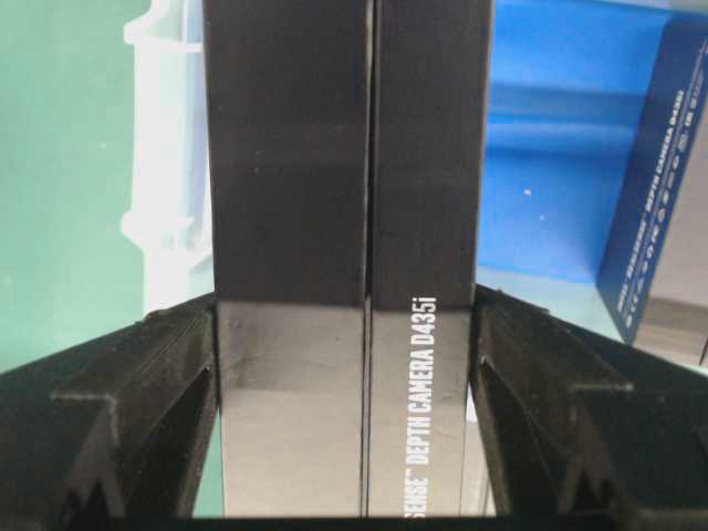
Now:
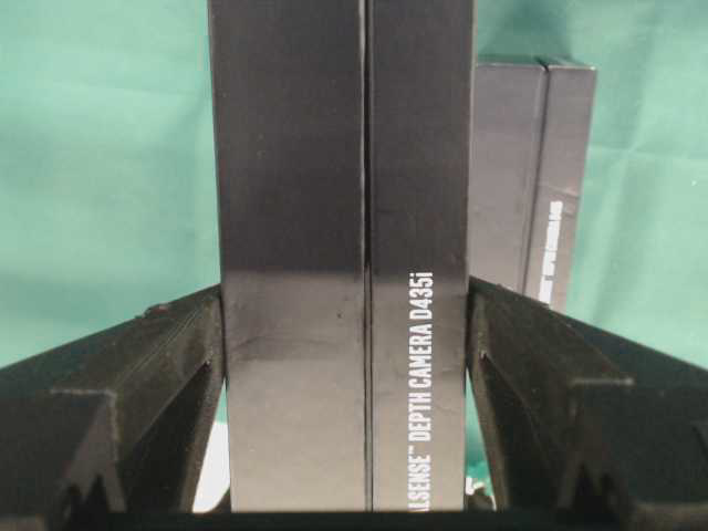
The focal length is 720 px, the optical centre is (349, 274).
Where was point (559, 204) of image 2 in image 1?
hidden
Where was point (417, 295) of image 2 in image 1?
moved
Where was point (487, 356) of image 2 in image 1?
on the gripper
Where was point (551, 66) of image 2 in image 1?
hidden
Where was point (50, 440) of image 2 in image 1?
on the gripper
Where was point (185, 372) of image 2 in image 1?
on the gripper
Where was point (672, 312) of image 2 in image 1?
out of view
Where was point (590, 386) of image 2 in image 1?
on the gripper
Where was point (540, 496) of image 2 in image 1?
on the gripper
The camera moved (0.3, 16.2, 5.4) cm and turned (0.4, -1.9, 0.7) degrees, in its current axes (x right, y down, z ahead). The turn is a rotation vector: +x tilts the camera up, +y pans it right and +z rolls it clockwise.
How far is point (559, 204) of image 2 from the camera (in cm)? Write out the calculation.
In image 1: hidden, so can't triangulate
Depth by eye ≈ 33.5 cm
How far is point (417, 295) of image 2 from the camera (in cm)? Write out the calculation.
In image 1: it moved, so can't triangulate
Depth by eye ≈ 13.0 cm
